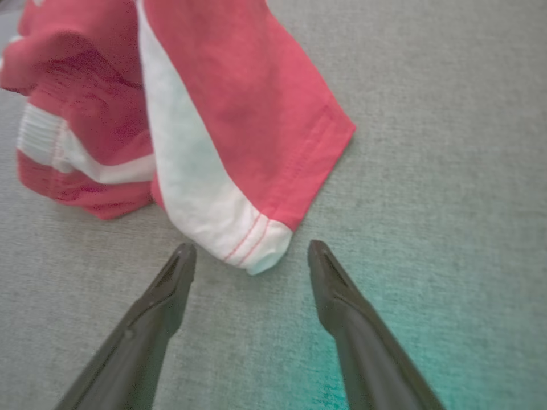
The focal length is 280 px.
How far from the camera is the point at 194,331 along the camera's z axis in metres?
0.110

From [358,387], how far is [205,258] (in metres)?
0.080

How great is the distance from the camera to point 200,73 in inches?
4.10

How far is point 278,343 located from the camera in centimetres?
10.5

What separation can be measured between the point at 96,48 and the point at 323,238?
0.110m

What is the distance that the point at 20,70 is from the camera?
10.1cm

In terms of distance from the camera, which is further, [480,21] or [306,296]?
[480,21]

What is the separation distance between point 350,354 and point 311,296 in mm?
44

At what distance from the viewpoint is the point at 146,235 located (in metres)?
0.131

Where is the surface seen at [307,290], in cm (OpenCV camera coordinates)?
(1.4, 3.5, 11.2)

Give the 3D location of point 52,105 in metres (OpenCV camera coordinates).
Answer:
(-0.084, -0.038, 0.101)

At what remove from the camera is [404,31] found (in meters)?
0.184

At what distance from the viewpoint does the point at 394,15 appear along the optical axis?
0.195 meters

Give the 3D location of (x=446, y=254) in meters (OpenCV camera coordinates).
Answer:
(0.067, 0.019, 0.114)

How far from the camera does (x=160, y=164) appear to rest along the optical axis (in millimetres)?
99

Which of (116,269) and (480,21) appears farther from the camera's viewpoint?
(480,21)

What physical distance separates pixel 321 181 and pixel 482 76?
10.7cm

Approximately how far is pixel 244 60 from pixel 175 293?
0.322 ft

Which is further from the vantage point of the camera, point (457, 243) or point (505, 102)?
point (505, 102)

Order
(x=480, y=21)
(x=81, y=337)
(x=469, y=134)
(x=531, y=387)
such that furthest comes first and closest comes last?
(x=480, y=21), (x=469, y=134), (x=81, y=337), (x=531, y=387)

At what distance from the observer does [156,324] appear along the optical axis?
6.9 centimetres

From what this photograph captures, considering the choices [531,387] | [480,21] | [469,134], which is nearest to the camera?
[531,387]

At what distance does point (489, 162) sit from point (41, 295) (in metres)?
0.219
